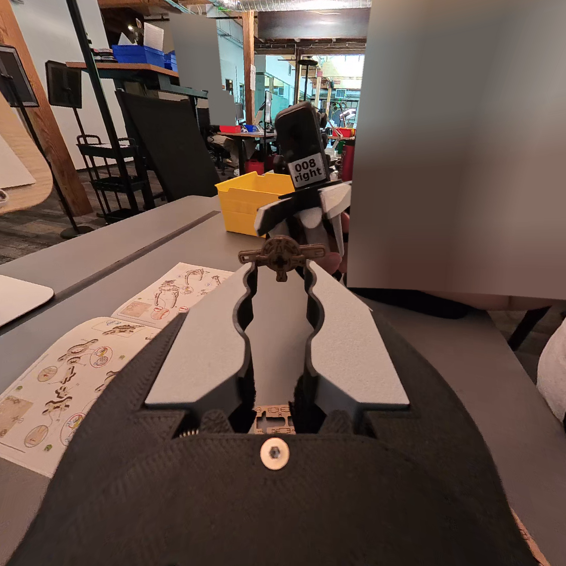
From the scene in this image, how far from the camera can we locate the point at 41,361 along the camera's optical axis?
0.23m

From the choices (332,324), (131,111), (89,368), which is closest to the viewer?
(332,324)

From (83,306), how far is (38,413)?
15.9cm

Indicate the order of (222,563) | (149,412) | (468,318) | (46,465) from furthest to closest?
1. (468,318)
2. (46,465)
3. (149,412)
4. (222,563)

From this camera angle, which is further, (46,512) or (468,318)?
(468,318)

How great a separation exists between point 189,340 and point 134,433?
0.03 meters

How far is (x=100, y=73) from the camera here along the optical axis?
1.91m

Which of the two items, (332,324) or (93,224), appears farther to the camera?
(93,224)

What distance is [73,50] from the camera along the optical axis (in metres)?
3.72

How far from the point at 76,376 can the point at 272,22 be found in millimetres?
7226

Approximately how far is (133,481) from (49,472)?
210 mm

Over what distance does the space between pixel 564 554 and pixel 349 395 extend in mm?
231

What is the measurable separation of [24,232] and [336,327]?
10.295 ft

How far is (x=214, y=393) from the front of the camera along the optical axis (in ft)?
0.22

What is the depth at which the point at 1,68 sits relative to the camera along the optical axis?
5.065 feet

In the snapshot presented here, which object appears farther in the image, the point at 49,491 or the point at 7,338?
the point at 7,338

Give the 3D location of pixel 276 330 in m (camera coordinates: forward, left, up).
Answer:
(0.304, 0.007, -0.061)

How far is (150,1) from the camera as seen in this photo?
4966mm

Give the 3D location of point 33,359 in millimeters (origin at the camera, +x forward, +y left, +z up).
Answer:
(250, 257, -79)

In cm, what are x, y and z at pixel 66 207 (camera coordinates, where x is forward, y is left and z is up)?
(207.7, 184.0, 63.6)

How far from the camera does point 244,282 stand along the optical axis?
0.369 feet

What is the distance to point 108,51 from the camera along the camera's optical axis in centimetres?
179.2

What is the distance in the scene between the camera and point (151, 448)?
0.178 feet
